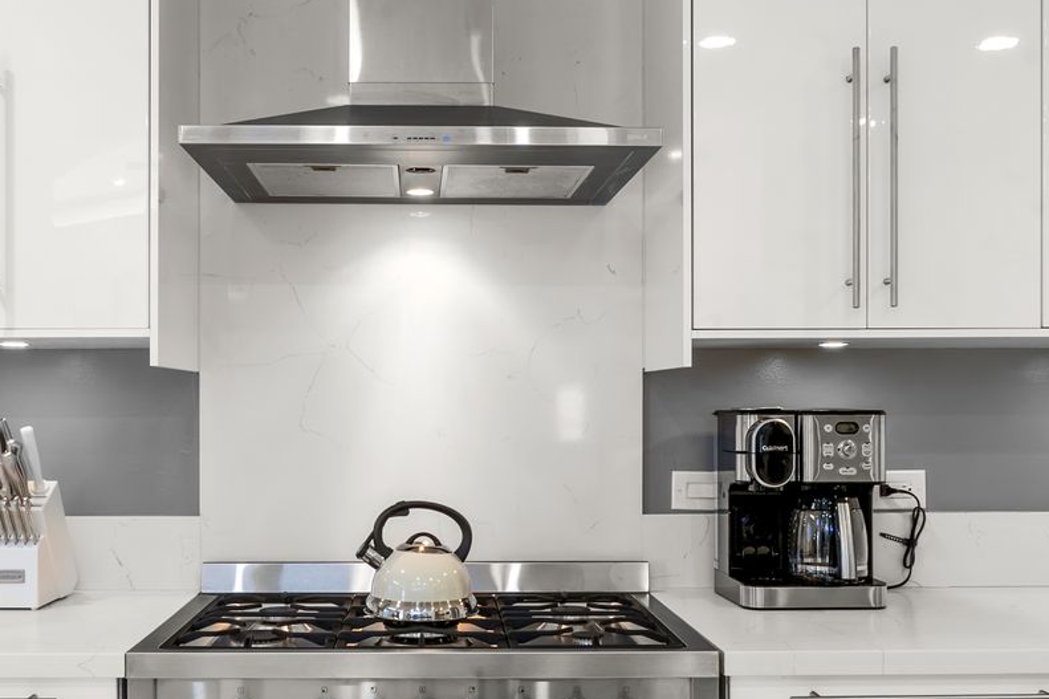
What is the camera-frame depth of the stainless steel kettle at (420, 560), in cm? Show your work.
Opposite edges: (417, 500), (417, 622)
Actual size parallel to the image plane ≈ 21.8 cm
Size in the image = 622 − 500 = 122 px
Focal length ≈ 1310 px
Depth = focal length × actual size ÷ size in the image = 1310 × 21.8 ÷ 122 = 234.1 cm
